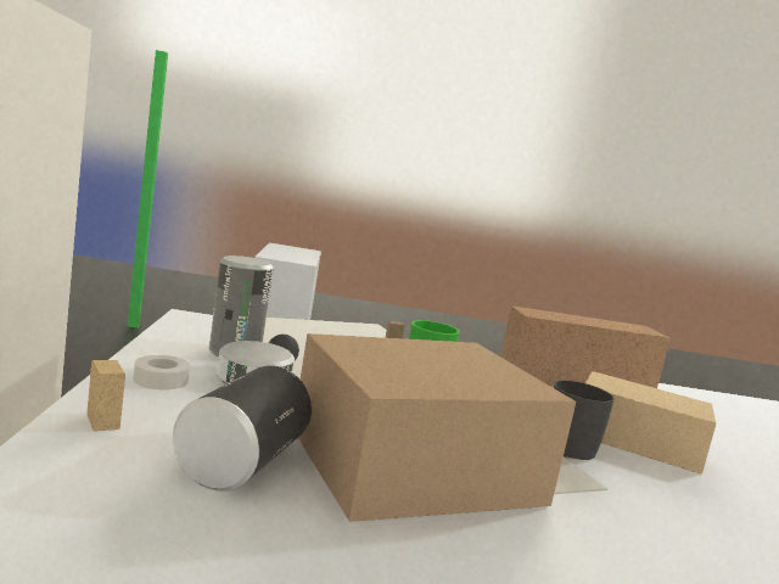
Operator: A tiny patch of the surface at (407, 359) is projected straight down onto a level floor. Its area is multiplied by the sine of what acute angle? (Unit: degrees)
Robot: 90
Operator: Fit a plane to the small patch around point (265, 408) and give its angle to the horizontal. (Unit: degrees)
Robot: 42
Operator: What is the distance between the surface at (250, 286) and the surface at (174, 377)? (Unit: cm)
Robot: 15.2
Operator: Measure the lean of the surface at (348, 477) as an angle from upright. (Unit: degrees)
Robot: 0
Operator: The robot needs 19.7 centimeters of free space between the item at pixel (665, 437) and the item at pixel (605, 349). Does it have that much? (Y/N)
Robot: N
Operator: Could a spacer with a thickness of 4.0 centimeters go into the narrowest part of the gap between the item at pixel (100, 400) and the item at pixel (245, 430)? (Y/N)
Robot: Y
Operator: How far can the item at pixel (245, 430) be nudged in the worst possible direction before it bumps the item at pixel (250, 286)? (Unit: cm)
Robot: 20.0
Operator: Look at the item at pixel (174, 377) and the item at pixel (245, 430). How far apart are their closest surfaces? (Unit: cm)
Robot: 11.6
